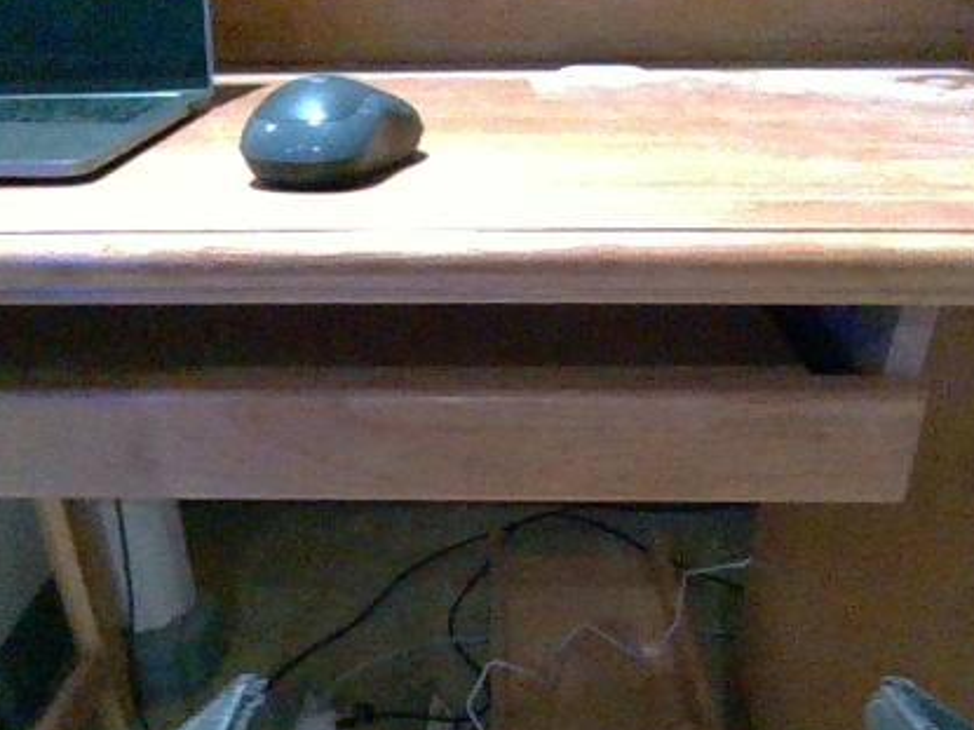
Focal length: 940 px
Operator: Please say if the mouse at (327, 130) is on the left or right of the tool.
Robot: Left, judging by the image.
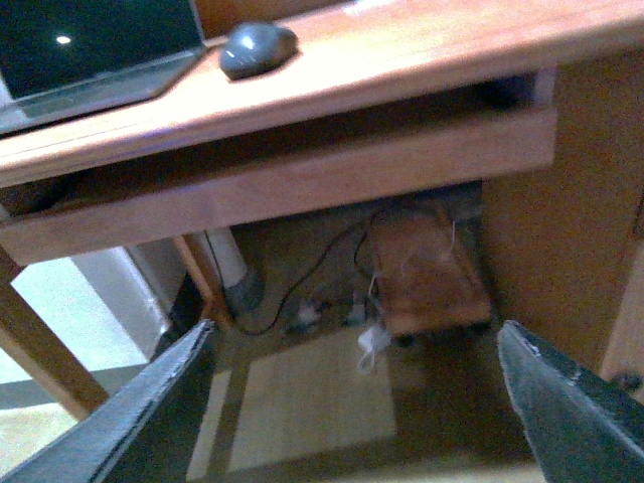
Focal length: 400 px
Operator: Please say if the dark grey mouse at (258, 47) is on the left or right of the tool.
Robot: Left, judging by the image.
